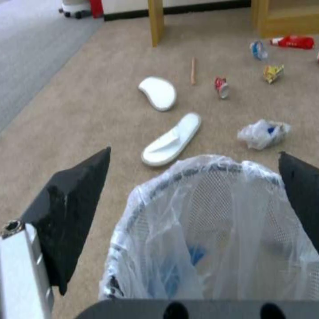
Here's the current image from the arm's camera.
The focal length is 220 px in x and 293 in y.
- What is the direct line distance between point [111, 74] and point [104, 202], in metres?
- ~0.726 metres
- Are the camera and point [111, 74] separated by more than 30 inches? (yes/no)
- yes
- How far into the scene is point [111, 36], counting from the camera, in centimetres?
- ~167.5 centimetres
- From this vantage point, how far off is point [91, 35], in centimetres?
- ~177.0 centimetres
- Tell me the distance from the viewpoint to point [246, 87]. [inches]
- ~36.2 inches
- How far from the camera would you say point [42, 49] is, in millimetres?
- ~1683 millimetres
